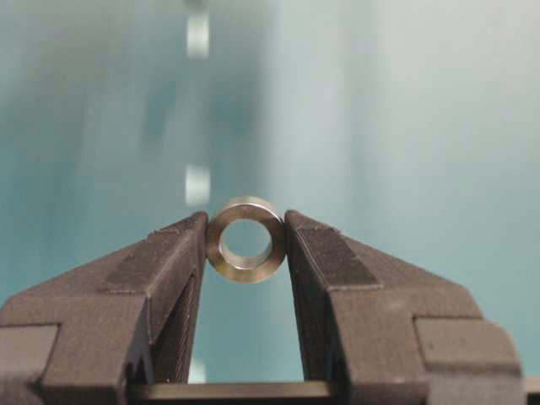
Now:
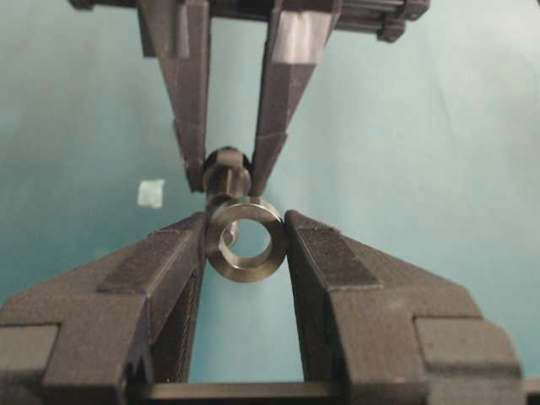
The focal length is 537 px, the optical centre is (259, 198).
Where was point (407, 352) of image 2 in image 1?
on the gripper
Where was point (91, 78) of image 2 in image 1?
out of view
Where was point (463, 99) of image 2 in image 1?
out of view
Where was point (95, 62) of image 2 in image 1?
out of view
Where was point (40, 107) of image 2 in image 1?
out of view
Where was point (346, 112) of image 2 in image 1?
out of view
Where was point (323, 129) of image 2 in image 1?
out of view
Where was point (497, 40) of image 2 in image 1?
out of view
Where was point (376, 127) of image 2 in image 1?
out of view
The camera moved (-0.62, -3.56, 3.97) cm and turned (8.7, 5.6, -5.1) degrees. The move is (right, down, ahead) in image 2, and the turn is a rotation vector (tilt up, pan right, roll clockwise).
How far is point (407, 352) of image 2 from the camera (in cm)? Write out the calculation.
In image 1: it moves with the camera, so can't triangulate
Depth ≈ 6.9 cm
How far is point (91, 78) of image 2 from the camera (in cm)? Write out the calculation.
In image 1: out of view, so can't triangulate
Depth ≈ 29.1 cm
